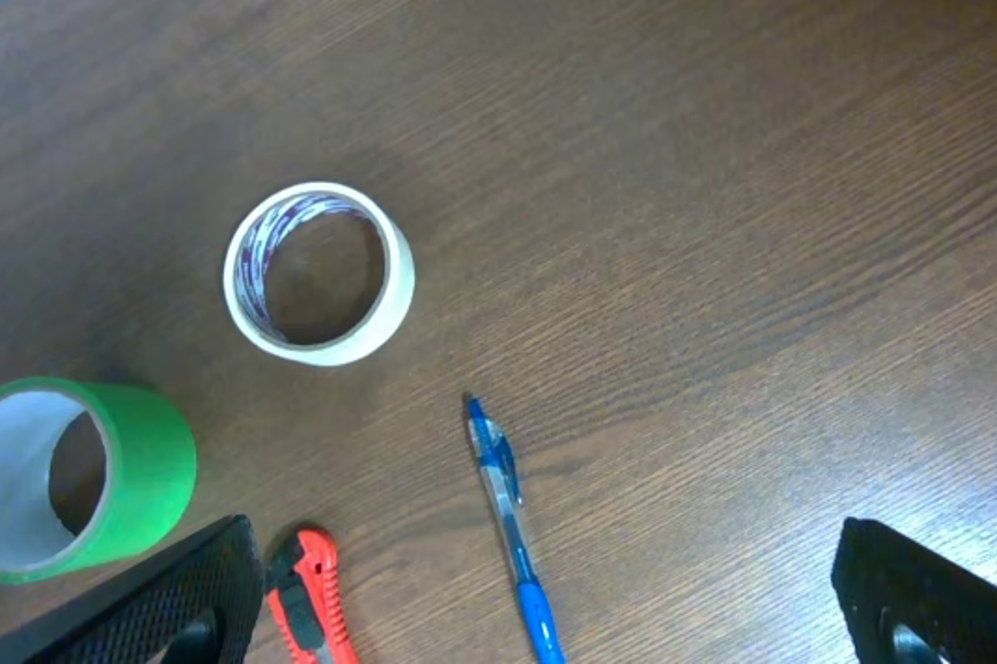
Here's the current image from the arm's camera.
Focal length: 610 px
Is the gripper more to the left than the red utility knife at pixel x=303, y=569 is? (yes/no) no
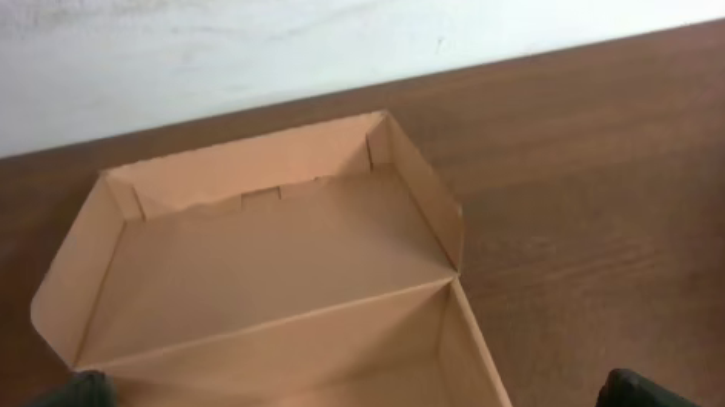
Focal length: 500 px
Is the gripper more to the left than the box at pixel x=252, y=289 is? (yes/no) no
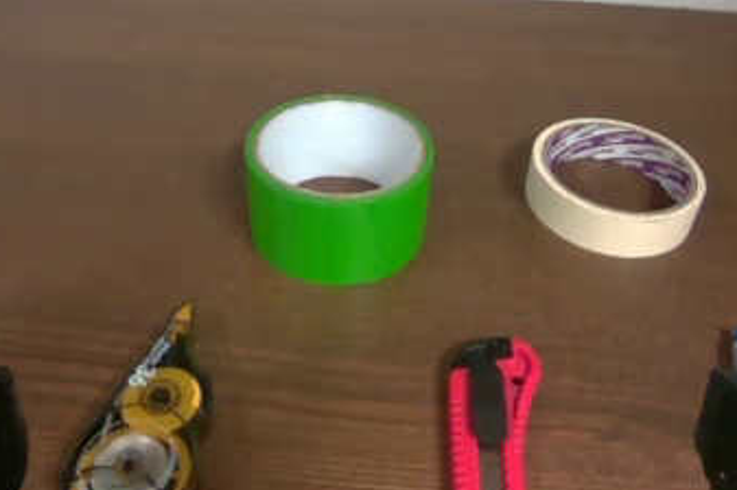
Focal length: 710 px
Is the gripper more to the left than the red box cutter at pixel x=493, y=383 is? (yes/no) yes
